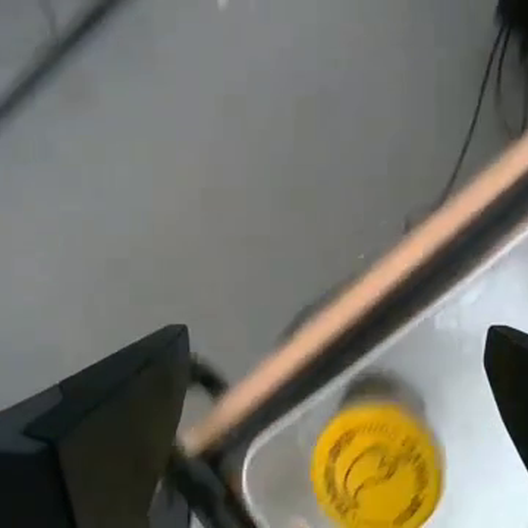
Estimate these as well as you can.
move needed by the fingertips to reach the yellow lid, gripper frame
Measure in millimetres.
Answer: 18 right / 72 down / 40 forward
